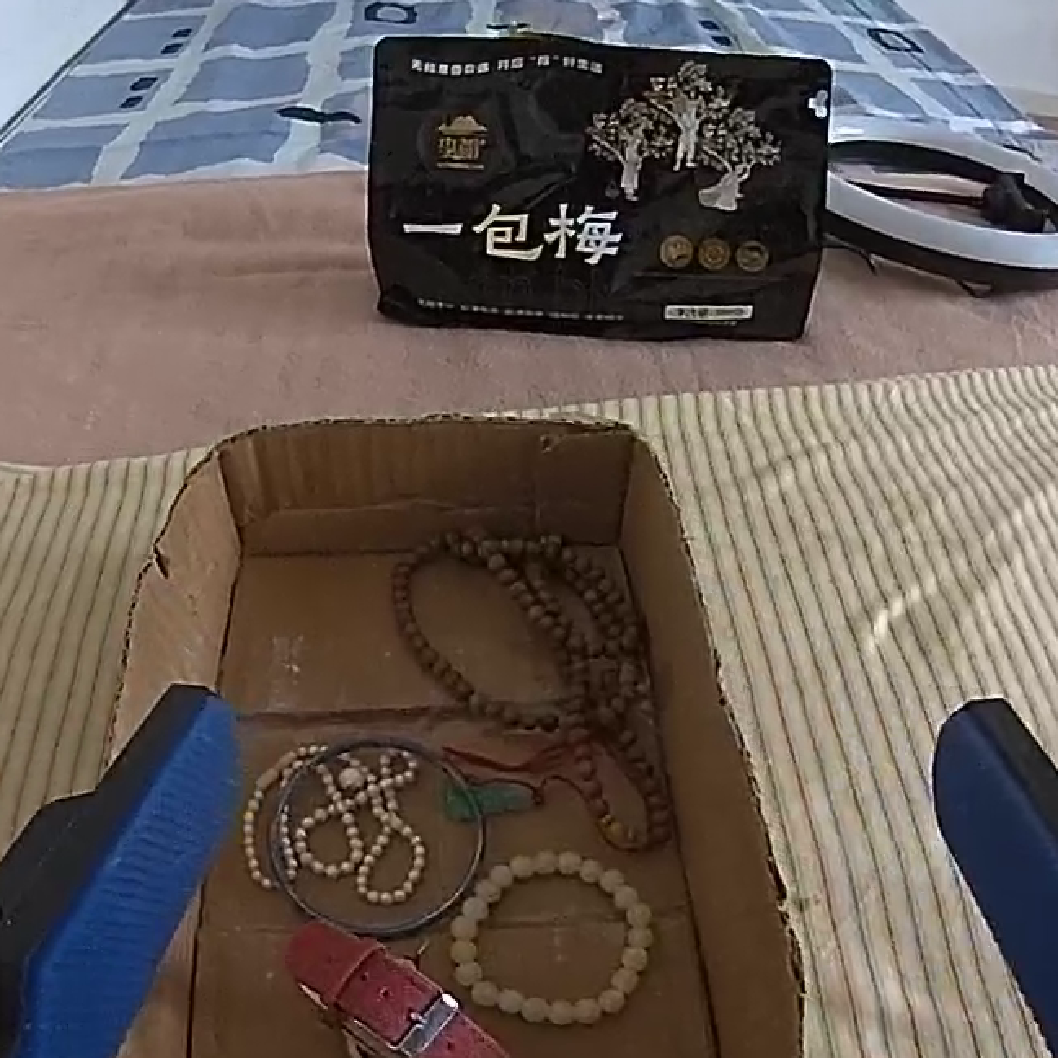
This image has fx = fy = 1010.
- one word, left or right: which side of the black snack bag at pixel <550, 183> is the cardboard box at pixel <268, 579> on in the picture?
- Left.
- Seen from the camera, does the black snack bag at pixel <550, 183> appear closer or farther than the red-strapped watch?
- Farther.
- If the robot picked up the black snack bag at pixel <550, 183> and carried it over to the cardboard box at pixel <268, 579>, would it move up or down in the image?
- Down.
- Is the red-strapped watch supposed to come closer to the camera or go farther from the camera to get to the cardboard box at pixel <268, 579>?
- Farther.
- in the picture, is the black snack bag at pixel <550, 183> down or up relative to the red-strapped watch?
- Up.
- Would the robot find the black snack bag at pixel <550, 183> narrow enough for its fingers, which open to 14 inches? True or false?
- True.
